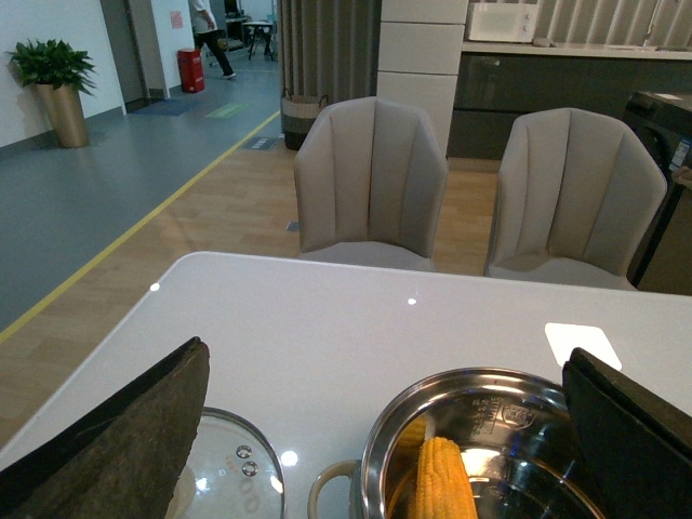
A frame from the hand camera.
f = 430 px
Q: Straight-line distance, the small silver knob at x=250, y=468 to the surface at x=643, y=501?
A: They're about 45.1 cm apart.
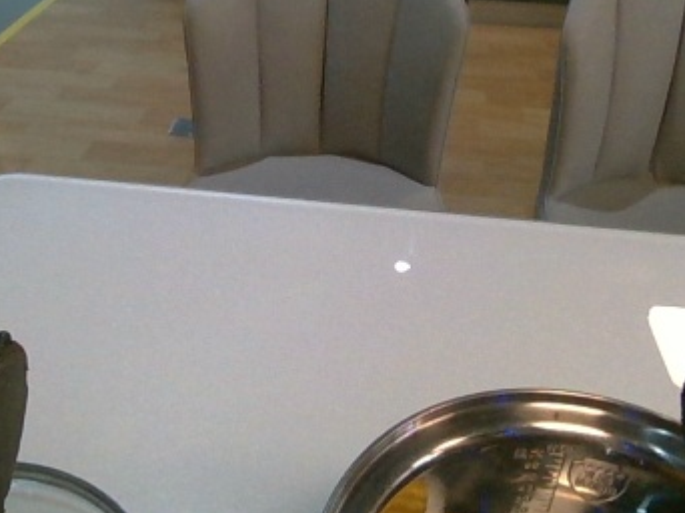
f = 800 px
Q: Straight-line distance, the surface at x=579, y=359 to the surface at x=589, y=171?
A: They're about 84.7 cm apart.
